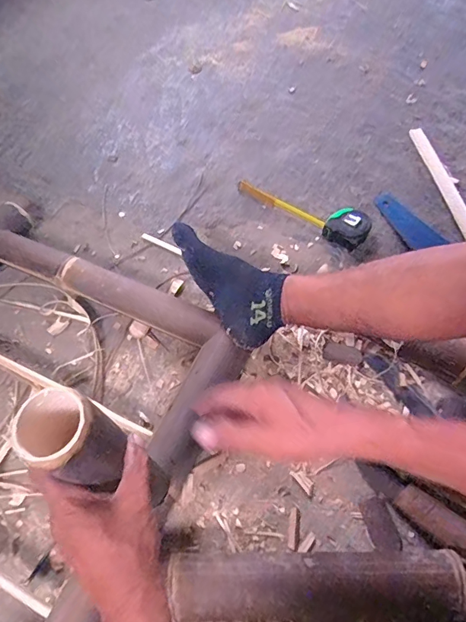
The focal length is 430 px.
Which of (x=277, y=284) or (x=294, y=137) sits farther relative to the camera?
(x=294, y=137)

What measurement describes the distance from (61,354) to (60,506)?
42.3cm

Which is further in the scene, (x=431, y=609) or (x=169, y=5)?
(x=169, y=5)

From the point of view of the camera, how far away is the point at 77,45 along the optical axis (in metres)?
1.203

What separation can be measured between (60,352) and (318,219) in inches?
21.23

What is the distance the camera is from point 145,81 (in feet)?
3.635

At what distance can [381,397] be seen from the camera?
26.98 inches

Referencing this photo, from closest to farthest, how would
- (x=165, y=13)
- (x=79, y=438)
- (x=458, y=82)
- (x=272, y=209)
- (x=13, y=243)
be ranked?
1. (x=79, y=438)
2. (x=13, y=243)
3. (x=272, y=209)
4. (x=458, y=82)
5. (x=165, y=13)

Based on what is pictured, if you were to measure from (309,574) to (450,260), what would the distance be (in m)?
0.403

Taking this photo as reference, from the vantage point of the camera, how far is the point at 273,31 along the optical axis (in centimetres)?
118.0

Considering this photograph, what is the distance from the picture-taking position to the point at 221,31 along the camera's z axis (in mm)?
1208

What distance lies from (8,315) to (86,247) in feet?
0.635

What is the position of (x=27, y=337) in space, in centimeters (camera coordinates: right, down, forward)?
(-36.2, 4.6, 75.7)

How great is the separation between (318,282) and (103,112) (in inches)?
31.45

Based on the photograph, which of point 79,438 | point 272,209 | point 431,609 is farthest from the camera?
point 272,209

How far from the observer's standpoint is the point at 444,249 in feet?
1.657

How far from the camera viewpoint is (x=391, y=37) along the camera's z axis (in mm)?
1201

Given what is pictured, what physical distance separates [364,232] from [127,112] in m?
0.652

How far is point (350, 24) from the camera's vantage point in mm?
1209

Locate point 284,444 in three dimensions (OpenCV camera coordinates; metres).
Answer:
(0.043, 0.111, 0.362)

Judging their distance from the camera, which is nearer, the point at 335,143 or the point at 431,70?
the point at 335,143

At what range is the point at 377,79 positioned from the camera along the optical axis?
1.092 metres

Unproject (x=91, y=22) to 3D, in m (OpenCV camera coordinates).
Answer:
(-0.418, -0.850, 1.251)
